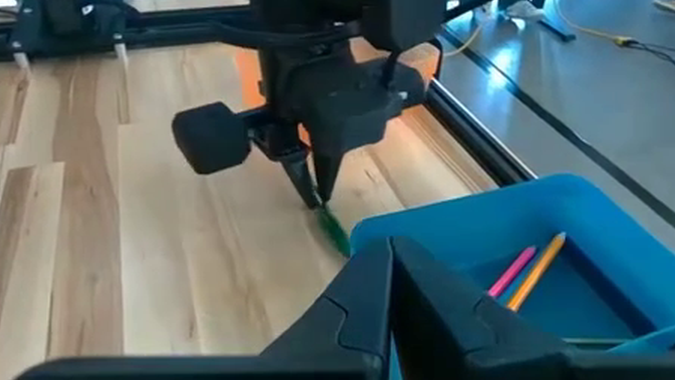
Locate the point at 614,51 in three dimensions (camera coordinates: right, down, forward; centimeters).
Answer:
(166.9, -83.4, 284.9)

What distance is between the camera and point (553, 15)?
3149mm

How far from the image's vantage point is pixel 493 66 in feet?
8.53

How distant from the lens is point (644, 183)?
1890 millimetres

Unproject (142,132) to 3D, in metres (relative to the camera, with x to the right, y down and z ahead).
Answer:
(-0.188, -0.055, 0.468)

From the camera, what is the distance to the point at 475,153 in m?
0.47

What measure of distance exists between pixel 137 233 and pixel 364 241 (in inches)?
7.05

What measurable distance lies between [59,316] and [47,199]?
4.81 inches

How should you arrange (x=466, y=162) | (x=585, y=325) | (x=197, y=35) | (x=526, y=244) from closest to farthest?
(x=585, y=325) < (x=526, y=244) < (x=466, y=162) < (x=197, y=35)

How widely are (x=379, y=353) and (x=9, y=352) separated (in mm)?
317

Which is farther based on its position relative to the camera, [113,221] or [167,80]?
[167,80]

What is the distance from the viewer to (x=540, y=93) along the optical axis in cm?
240.5

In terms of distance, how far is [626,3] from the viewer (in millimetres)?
3437

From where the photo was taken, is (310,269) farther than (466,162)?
No

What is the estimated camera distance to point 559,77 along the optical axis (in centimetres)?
254.3

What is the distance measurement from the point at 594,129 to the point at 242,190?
217.4cm

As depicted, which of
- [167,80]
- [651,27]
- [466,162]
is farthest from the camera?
[651,27]

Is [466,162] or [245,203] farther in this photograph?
[466,162]

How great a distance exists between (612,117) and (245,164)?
231.2cm

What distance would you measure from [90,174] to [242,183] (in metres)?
0.13

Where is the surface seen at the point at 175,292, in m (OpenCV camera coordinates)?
(-0.109, 0.069, 0.332)

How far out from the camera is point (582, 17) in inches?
125.46

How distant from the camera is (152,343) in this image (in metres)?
0.30
